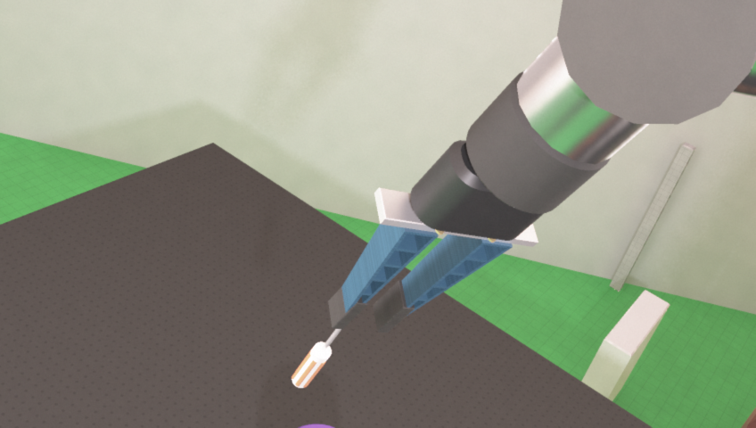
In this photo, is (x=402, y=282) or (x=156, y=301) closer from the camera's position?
(x=402, y=282)

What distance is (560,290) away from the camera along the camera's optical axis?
2.927 m

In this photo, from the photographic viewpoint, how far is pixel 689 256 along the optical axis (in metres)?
2.979

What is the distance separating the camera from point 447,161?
407mm

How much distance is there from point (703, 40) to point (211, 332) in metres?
0.824

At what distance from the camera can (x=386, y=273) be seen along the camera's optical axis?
0.482 meters

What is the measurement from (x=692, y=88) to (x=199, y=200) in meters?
1.012

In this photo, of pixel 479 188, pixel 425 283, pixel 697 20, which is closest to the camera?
pixel 697 20

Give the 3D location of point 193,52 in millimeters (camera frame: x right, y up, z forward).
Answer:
(-590, 518, 2673)

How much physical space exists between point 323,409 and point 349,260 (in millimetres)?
291

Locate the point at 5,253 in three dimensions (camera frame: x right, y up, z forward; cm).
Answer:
(-47.1, -5.0, 105.5)

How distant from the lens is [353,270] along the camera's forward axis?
502 mm

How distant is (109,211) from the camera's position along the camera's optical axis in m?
1.172

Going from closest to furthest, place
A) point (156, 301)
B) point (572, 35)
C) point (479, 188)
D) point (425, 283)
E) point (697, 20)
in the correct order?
point (697, 20) < point (572, 35) < point (479, 188) < point (425, 283) < point (156, 301)

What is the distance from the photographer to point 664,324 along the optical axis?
291.2cm

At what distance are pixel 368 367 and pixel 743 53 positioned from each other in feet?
2.631

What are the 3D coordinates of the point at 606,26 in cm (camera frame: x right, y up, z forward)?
(8.6, 7.1, 31.6)

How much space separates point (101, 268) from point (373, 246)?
70.0 centimetres

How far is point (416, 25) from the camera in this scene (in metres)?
2.573

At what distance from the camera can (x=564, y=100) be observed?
1.163 ft

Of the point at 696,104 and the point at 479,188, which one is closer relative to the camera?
the point at 696,104

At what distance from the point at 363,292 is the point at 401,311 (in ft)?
0.132

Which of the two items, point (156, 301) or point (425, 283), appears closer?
point (425, 283)
